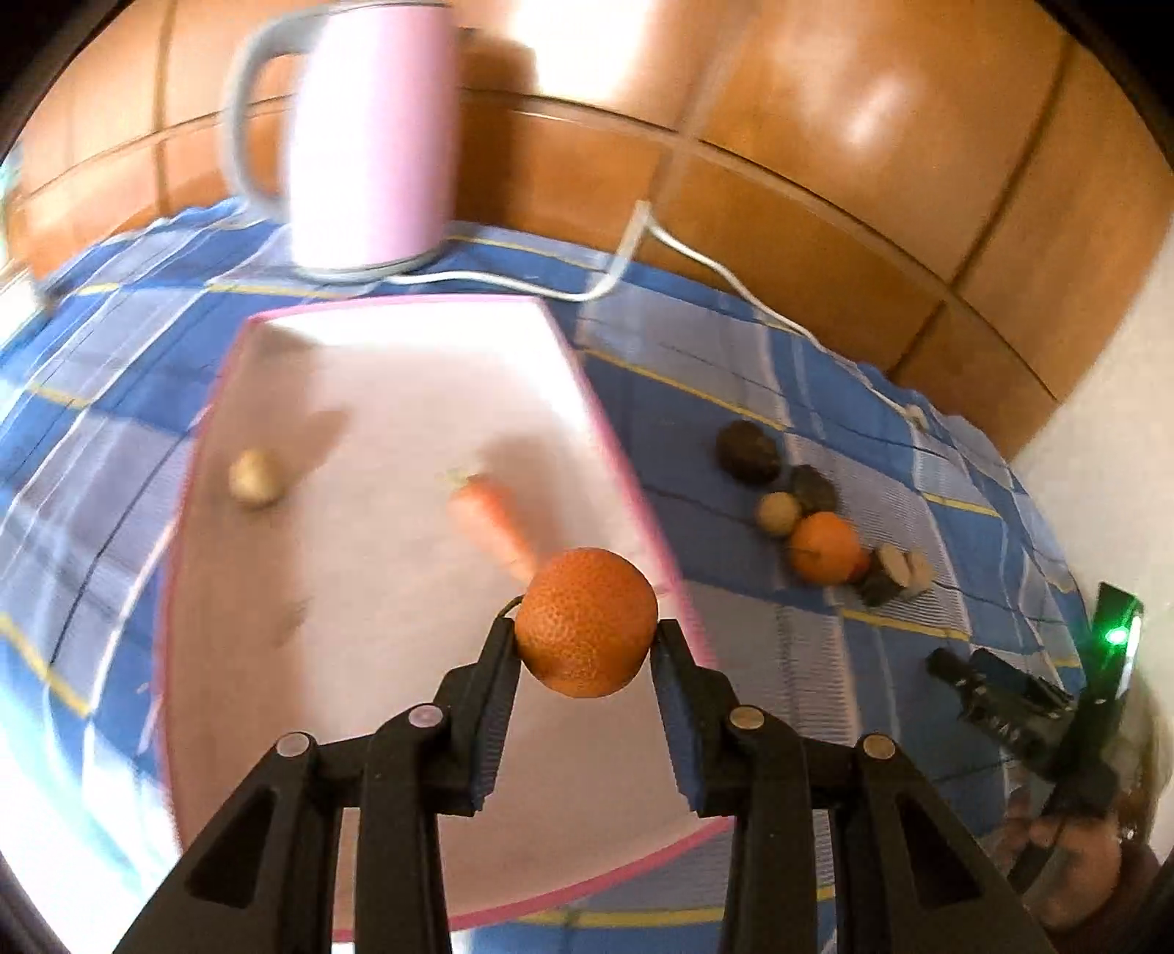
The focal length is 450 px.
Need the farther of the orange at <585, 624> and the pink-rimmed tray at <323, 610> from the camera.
The pink-rimmed tray is farther.

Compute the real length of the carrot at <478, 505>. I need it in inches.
I'd guess 1.7 in.

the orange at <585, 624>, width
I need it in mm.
Looks like 31 mm.

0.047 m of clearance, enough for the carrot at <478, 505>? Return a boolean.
True

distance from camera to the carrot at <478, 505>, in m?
The depth is 0.174 m.

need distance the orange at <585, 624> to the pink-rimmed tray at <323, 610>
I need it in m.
Roughly 0.111 m in a straight line.

